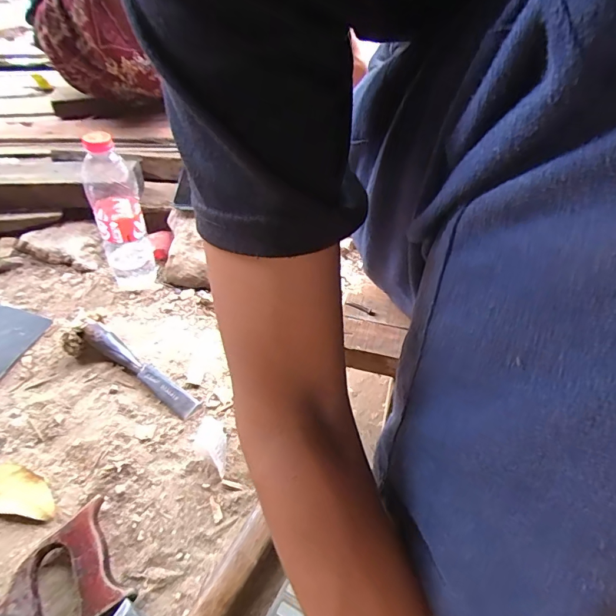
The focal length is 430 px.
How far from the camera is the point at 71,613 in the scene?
0.376 m

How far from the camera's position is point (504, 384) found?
0.144 meters

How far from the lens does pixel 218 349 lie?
55.6cm

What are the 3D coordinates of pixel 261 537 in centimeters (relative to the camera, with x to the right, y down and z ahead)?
(-4.2, 20.4, 37.9)

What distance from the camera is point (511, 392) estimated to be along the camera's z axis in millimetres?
142

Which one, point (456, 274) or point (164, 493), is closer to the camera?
point (456, 274)

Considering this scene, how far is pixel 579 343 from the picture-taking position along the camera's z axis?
0.117 metres

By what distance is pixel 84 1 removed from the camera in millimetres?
686

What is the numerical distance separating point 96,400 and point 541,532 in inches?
19.14

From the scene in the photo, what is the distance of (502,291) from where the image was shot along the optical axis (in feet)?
0.441

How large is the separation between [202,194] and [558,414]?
0.526ft

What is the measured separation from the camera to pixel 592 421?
12.0 centimetres

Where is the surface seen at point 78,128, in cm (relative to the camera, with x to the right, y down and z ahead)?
(-54.5, -42.5, 100.7)

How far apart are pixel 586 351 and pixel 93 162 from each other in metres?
0.567

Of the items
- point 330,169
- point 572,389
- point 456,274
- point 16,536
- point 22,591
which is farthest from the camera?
point 16,536

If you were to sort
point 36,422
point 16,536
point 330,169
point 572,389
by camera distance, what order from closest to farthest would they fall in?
point 572,389
point 330,169
point 16,536
point 36,422

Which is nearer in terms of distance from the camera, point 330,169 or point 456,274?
point 456,274

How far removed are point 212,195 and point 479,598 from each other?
0.209 m

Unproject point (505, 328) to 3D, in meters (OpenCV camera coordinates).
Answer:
(0.063, 0.007, 0.136)

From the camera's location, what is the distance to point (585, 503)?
0.430 ft

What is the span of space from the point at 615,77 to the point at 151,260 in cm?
64.1

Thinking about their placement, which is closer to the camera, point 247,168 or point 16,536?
point 247,168

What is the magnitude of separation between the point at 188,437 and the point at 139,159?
497mm
